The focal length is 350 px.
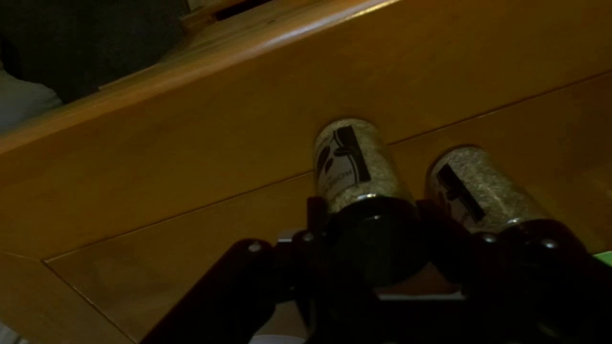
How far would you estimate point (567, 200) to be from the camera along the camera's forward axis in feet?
0.85

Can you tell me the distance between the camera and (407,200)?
0.15 metres

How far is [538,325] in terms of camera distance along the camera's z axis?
0.08m

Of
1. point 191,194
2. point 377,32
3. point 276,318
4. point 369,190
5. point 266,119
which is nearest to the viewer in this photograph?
point 369,190

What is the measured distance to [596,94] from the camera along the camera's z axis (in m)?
0.21

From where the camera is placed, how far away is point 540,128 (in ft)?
0.74

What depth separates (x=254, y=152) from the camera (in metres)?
0.22

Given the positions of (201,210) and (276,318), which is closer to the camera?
(201,210)

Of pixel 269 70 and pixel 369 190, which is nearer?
pixel 369 190

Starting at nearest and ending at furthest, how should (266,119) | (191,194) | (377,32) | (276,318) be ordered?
(377,32), (266,119), (191,194), (276,318)

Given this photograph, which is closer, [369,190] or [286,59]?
[369,190]

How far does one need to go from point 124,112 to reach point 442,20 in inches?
7.16

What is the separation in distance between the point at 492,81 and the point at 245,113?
145 mm

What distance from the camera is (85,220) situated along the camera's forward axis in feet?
0.78

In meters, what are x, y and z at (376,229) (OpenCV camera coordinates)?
(0.028, 0.023, 0.144)

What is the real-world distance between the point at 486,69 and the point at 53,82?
1142mm

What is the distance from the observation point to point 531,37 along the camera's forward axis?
0.633 feet

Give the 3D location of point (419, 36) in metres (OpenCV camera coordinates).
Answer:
(0.060, -0.074, 0.189)

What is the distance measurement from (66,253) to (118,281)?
0.04 meters

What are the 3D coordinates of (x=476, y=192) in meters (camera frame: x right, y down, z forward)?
(0.093, 0.010, 0.194)

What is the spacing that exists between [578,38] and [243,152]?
0.662 ft

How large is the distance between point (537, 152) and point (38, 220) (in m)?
0.34

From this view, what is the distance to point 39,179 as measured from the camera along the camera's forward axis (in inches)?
8.62
